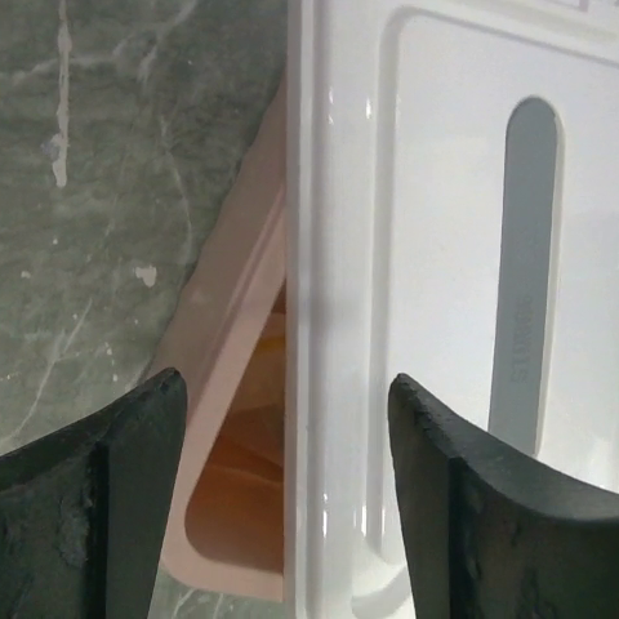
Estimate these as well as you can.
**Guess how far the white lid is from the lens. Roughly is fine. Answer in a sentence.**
Looking through the camera, the white lid is about 8 inches away.

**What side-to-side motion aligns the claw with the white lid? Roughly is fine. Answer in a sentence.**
The lateral move that lines the hand up with the white lid is 2 inches to the right.

